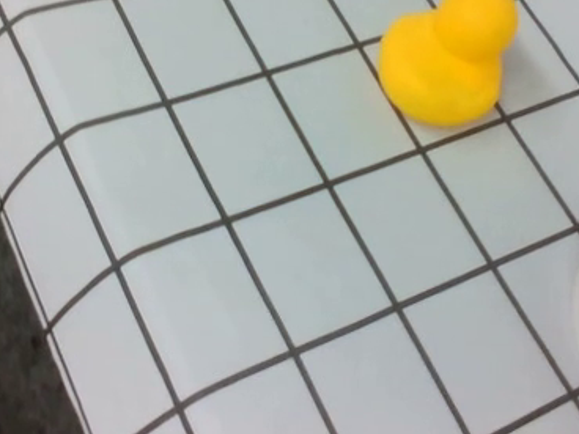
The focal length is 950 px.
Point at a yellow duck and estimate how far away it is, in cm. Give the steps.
Position in the image: (439, 55)
Edges: (385, 33), (501, 63)
Size in the image = √((501 − 385)² + (63 − 33)²) = 120 px
Actual size ≈ 4.5 cm
Distance = focal length × actual size ÷ size in the image = 950 × 4.5 ÷ 120 = 35.6 cm
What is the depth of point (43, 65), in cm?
34.5
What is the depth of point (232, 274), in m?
0.32
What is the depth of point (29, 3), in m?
0.36
